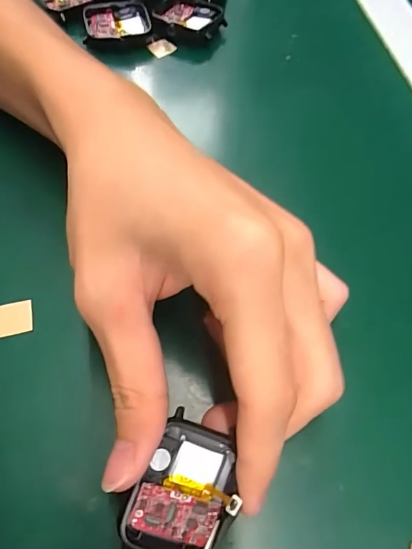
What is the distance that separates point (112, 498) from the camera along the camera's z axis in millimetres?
148

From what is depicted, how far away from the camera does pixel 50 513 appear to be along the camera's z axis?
0.146 metres

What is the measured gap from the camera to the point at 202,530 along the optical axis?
13.7 cm

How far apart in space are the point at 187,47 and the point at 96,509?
0.893 feet

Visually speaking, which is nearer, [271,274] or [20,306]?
[271,274]

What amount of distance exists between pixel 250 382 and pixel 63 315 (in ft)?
0.311

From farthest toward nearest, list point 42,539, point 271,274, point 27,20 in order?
point 27,20 → point 42,539 → point 271,274

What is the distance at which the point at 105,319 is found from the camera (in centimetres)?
13.2

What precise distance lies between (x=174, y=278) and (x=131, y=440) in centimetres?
5.5

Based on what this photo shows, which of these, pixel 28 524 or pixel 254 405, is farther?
pixel 28 524

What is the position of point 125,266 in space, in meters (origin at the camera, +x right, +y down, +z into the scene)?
(-0.027, -0.002, 0.133)

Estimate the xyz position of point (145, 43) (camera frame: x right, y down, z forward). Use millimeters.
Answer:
(-40, -153, 268)

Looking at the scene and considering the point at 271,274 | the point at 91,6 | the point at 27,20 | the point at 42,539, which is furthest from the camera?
the point at 91,6

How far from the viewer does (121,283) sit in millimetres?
133

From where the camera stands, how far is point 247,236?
0.113 meters

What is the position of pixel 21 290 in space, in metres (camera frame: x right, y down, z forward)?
(-0.084, 0.008, 0.183)

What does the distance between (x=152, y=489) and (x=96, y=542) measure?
3.3 centimetres

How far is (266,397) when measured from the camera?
0.120m

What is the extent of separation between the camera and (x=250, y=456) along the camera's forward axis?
0.415 ft

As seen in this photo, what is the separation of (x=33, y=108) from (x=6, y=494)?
0.161 m

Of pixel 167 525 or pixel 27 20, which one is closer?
pixel 167 525

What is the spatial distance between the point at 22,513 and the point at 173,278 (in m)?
0.105

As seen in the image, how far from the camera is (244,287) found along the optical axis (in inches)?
4.45
